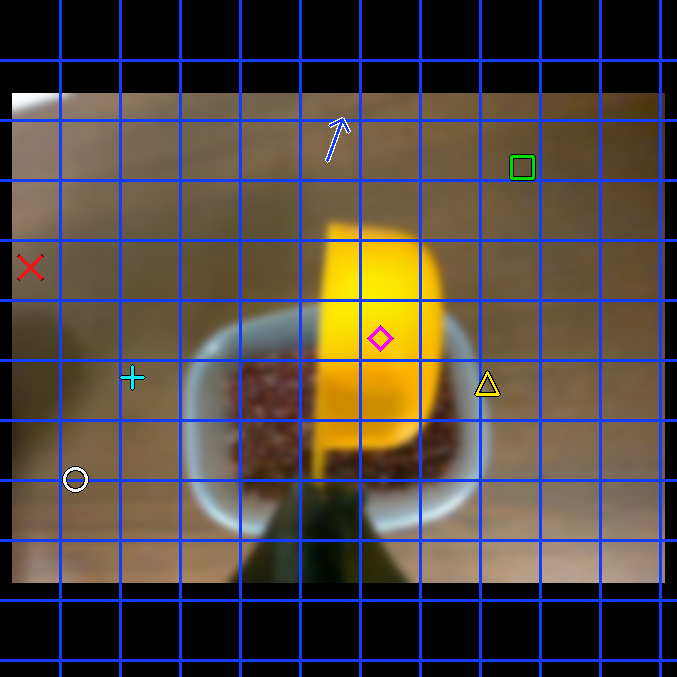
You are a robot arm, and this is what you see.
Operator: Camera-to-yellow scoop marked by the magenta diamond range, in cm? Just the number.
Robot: 10.0
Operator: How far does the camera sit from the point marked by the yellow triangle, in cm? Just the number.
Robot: 29.2
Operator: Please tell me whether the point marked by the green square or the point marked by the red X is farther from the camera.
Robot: point marked by the red X
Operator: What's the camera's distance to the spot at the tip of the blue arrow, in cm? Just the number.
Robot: 36.1
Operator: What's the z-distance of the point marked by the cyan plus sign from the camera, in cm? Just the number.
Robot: 34.1
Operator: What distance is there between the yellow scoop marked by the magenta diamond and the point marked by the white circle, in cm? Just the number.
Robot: 33.0
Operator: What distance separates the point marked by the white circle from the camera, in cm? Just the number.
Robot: 32.9
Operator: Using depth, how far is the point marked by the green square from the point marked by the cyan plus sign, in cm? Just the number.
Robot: 33.5
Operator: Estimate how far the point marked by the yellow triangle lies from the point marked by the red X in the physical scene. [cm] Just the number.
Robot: 39.7
